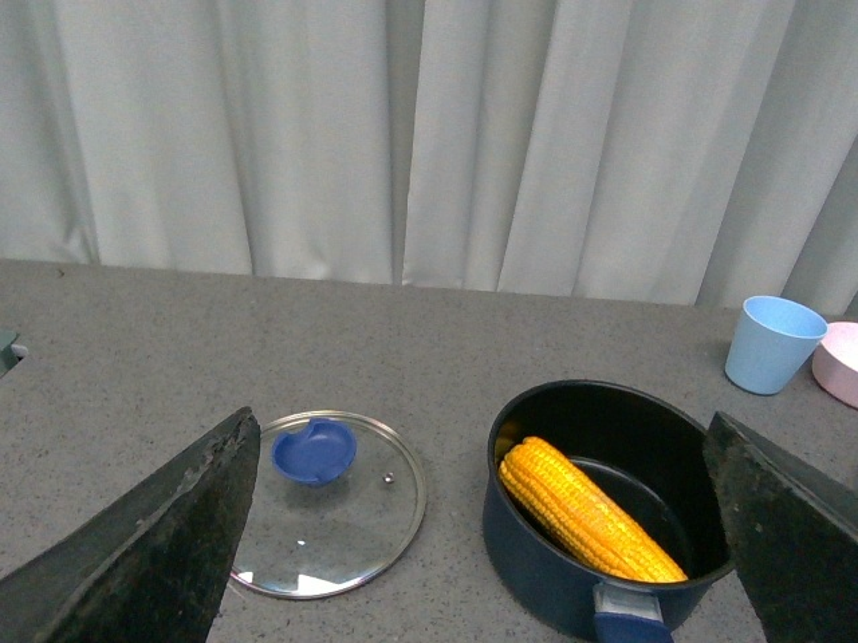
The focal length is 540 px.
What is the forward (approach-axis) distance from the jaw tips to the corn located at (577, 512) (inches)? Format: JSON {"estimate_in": 6.6}
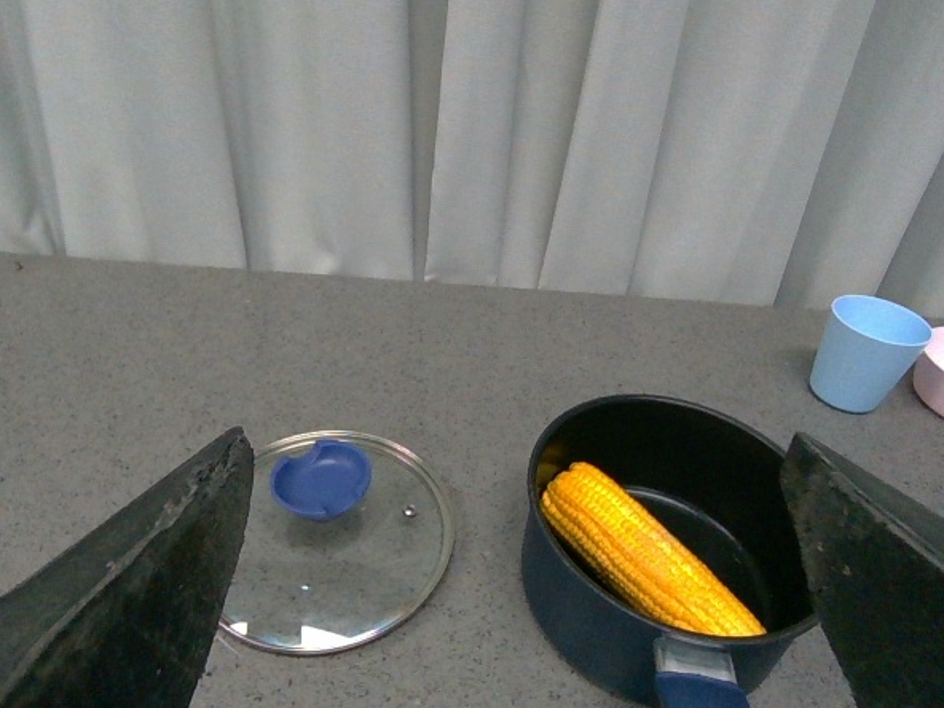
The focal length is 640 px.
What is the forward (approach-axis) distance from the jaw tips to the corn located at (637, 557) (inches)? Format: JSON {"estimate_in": 6.4}
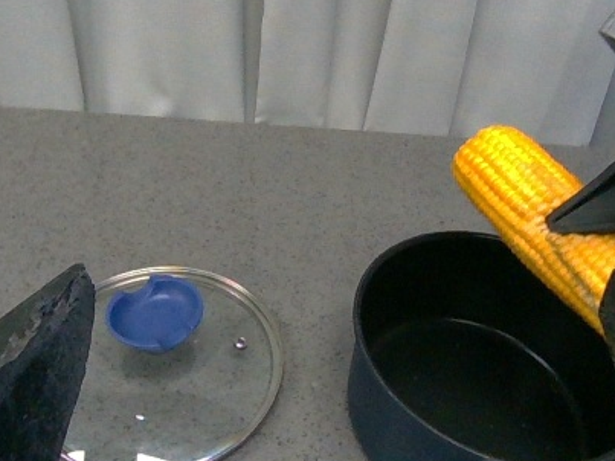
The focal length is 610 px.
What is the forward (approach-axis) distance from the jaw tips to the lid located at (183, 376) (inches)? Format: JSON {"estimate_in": 8.3}
